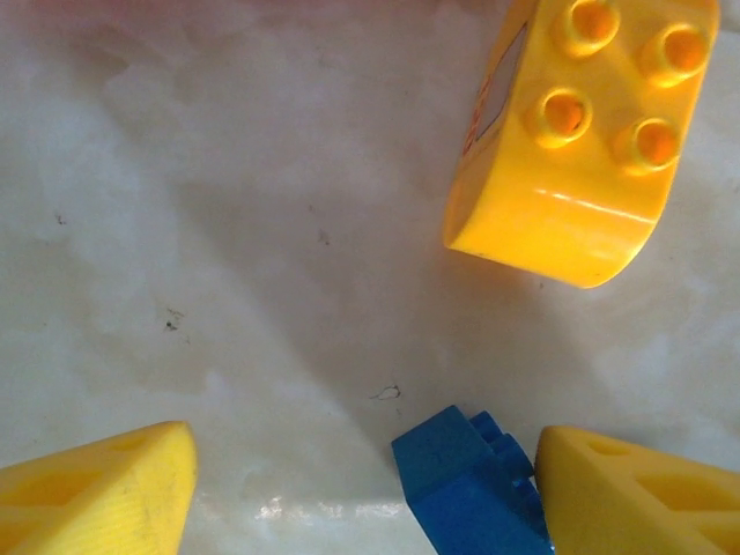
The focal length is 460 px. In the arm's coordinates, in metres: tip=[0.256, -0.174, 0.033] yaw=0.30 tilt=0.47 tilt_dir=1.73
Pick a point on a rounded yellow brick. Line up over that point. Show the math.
Rounded yellow brick: pixel (578, 139)
Spot straight below the gripper: (359, 417)
Gap right in the picture ≈ 0.035 m
Gap up in the picture ≈ 0.058 m
Picture right, in the arm's axes = (cos(yaw), sin(yaw)) = (cos(0.30), sin(0.30)) = (0.955, 0.296)
Picture up, in the arm's axes = (-sin(yaw), cos(yaw)) = (-0.296, 0.955)
Move = gap right × picture right + gap up × picture up = 0.035 × (0.955, 0.296) + 0.058 × (-0.296, 0.955) = (0.016, 0.066) m
Target = tip + move = (0.256, -0.174) + (0.016, 0.066) = (0.272, -0.108) m
Distance to move = √(0.016² + 0.066²) = 0.068 m
Lined up before the move (within 0.02 m)? 0.068 ≥ 0.02, so no
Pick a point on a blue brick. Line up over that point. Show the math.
Blue brick: pixel (468, 487)
Spot straight below the gripper: (359, 417)
Gap right in the picture ≈ 0.019 m
Gap up in the picture ≈ -0.005 m
Picture right, in the arm's axes = (cos(yaw), sin(yaw)) = (cos(0.30), sin(0.30)) = (0.955, 0.296)
Picture up, in the arm's axes = (-sin(yaw), cos(yaw)) = (-0.296, 0.955)
Move = gap right × picture right + gap up × picture up = 0.019 × (0.955, 0.296) + (-0.005) × (-0.296, 0.955) = (0.020, 0.001) m
Target = tip + move = (0.256, -0.174) + (0.020, 0.001) = (0.276, -0.173) m
Distance to move = √(0.020² + 0.001²) = 0.02002 m
Lined up before the move (within 0.02 m)? 0.02002 ≥ 0.02, so no
